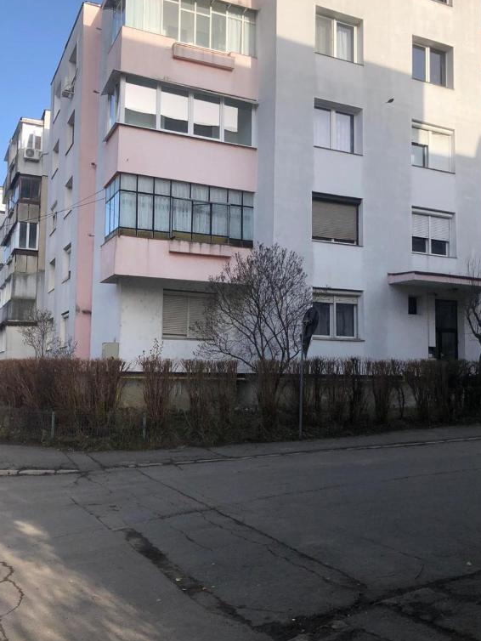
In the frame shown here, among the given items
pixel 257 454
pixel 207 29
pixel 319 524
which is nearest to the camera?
pixel 319 524

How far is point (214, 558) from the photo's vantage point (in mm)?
6666

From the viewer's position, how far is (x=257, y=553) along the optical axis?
22.3 ft

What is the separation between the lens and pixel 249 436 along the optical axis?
1541 cm

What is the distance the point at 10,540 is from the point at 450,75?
23.1 metres

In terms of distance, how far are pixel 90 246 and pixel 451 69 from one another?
49.4ft

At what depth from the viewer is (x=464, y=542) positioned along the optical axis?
706cm

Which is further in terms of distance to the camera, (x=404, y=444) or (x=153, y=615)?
(x=404, y=444)

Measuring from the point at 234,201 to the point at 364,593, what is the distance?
16.7 meters

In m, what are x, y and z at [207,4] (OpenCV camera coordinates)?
(-1.06, -10.22, 21.11)

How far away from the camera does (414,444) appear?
15204mm

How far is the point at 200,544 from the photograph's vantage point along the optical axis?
722cm

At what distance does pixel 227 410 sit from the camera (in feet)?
51.1

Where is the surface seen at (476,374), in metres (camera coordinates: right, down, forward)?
(6.89, 1.58, 19.13)

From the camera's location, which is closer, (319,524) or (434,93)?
(319,524)

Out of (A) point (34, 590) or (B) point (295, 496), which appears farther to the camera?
(B) point (295, 496)

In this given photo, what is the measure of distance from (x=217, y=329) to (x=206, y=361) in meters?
2.51

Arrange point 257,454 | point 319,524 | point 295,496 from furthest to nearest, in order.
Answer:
1. point 257,454
2. point 295,496
3. point 319,524

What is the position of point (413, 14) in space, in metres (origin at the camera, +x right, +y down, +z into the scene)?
(6.23, -11.01, 23.59)

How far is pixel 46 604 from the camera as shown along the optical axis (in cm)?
543

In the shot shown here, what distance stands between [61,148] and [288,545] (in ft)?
86.7

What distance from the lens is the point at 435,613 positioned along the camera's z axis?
5.05 meters

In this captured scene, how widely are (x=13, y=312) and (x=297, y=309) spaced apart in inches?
900
